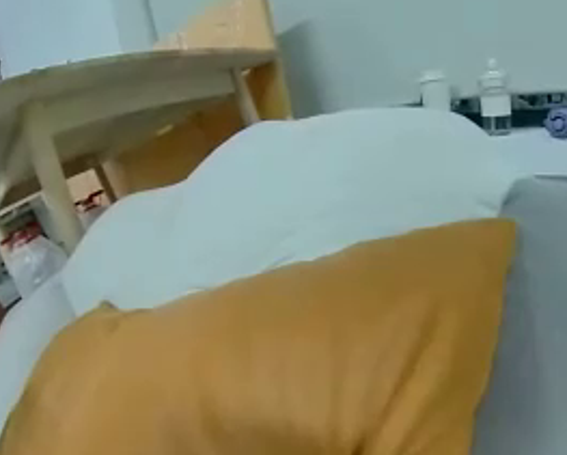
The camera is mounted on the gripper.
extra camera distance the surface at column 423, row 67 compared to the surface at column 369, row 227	64.1 cm
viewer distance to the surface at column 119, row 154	170.4 cm
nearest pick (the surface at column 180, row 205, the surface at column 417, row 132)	the surface at column 417, row 132
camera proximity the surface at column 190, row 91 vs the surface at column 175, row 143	the surface at column 190, row 91
